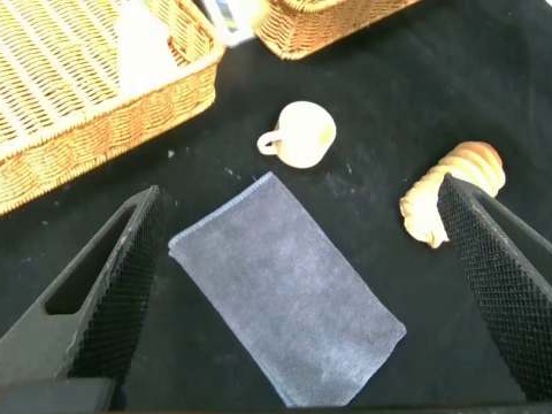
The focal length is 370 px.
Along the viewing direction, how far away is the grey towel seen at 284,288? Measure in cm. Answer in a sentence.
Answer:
The distance between the lens and the grey towel seen at 284,288 is 29.7 cm.
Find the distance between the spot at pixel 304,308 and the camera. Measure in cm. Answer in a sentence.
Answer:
From where the picture was taken, the spot at pixel 304,308 is about 29.3 cm away.
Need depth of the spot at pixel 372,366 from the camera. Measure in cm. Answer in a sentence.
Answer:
Measured from the camera, the spot at pixel 372,366 is 28.2 cm away.
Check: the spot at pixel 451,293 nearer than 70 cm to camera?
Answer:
Yes.
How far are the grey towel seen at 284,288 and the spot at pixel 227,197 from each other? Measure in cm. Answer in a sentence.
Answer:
Taking depth into account, the grey towel seen at 284,288 and the spot at pixel 227,197 are 9.5 cm apart.
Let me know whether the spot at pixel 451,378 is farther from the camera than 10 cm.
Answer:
Yes.
